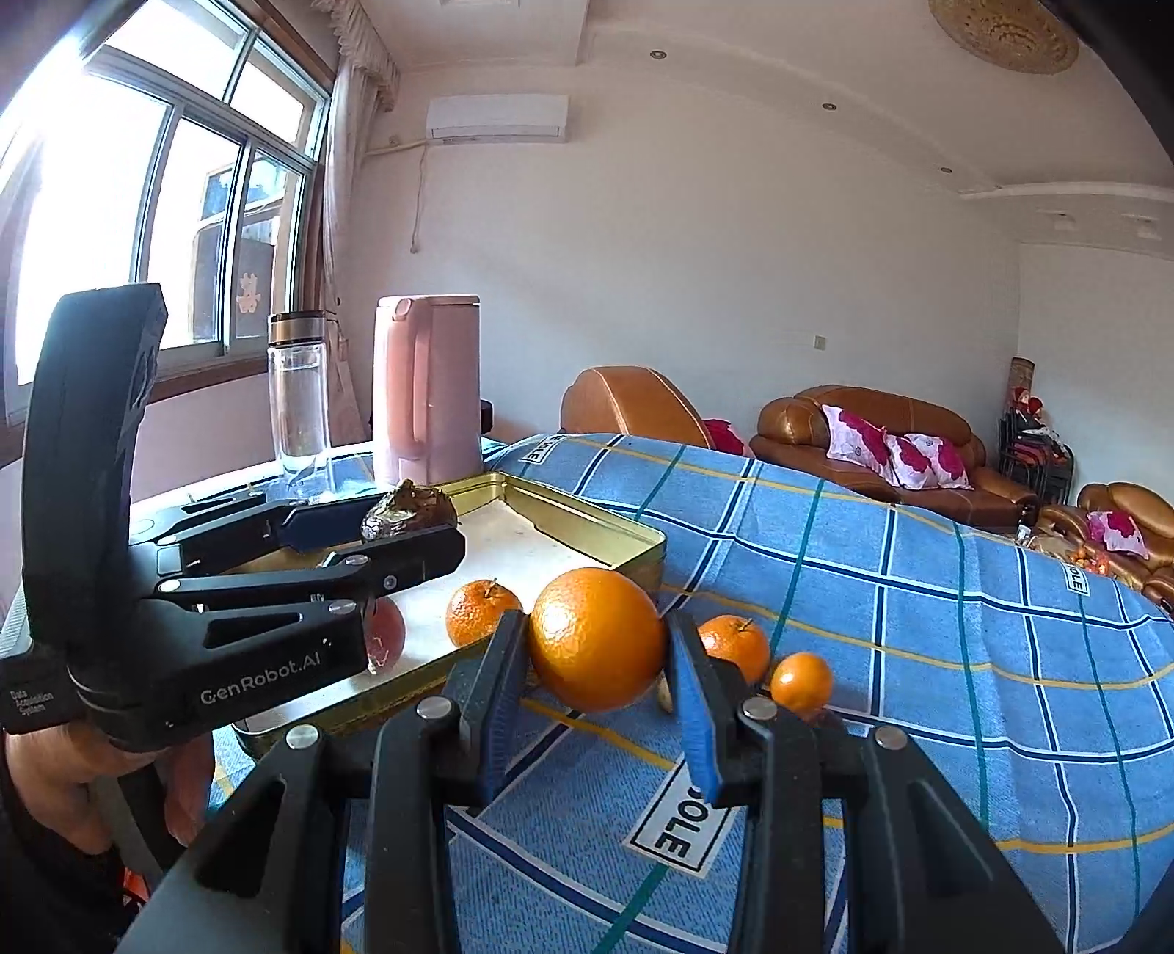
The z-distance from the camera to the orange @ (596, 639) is 0.102 m.
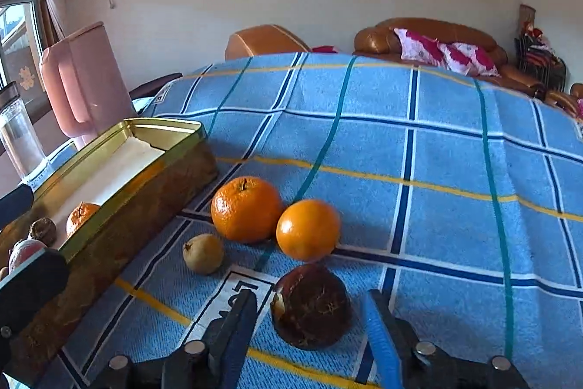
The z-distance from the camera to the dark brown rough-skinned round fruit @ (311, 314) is 0.109 m.
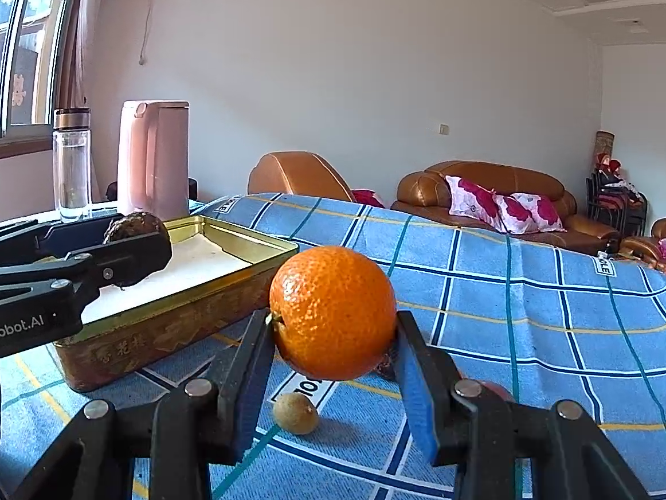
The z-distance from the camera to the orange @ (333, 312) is 0.099 m.
